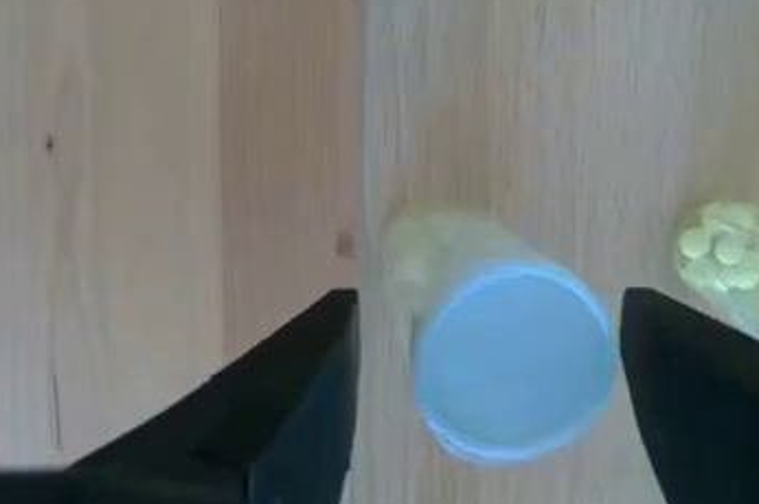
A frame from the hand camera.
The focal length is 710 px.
### By how much, and which way, is the yellow bottle at (x=514, y=362) off to the side of the gripper (m)?
The left-right offset of the yellow bottle at (x=514, y=362) with respect to the end effector is 0.003 m to the right.

### what is distance of the yellow bottle at (x=514, y=362) to the camera
In m, please.
The yellow bottle at (x=514, y=362) sits 0.091 m from the camera.

